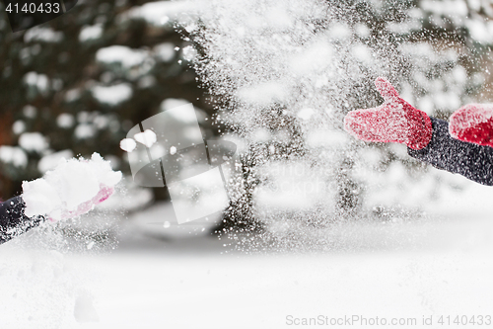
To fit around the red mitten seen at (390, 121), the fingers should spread four inches.
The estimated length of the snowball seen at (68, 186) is eight inches.
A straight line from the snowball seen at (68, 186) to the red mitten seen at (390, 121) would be twenty-nine inches long.
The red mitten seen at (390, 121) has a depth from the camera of thirty inches.
